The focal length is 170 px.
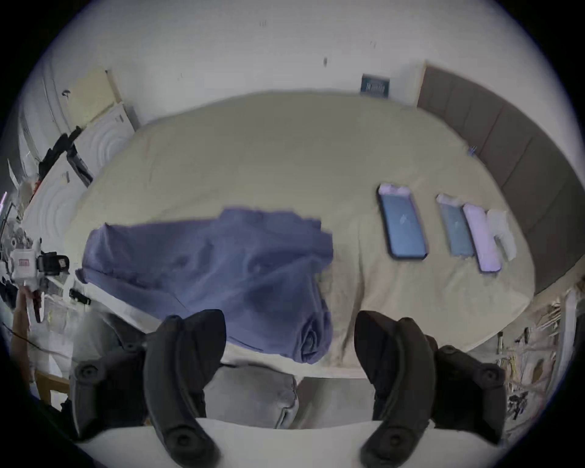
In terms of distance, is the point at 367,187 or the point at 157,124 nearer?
the point at 367,187

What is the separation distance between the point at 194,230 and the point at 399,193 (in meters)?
0.387

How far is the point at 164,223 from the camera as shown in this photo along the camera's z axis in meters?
0.284

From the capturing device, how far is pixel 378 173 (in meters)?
0.328

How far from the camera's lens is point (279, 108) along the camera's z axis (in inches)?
22.98

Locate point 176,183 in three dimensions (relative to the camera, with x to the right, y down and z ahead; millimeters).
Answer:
(-288, -127, 356)

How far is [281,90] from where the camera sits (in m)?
0.828

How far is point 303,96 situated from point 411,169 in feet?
2.297

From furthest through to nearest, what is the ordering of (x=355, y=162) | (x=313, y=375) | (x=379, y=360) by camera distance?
(x=355, y=162), (x=313, y=375), (x=379, y=360)

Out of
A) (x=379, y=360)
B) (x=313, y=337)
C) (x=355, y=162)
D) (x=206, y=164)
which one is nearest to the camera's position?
(x=379, y=360)

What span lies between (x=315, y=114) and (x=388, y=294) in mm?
593

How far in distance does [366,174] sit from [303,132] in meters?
0.231

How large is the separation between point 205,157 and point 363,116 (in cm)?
55.2

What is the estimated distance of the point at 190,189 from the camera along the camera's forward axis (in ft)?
1.105

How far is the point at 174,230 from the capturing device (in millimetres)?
271

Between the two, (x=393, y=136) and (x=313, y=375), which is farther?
(x=393, y=136)

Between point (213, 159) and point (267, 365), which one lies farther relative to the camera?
point (213, 159)

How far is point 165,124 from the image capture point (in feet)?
2.426

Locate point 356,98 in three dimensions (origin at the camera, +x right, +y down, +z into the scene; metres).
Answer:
(0.331, -0.706, 0.680)

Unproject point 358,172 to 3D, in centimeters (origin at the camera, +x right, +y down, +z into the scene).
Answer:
(13.7, -13.0, 33.2)

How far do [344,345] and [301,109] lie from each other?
28.62 inches

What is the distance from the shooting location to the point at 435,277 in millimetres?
210

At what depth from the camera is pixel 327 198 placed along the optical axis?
11.74 inches
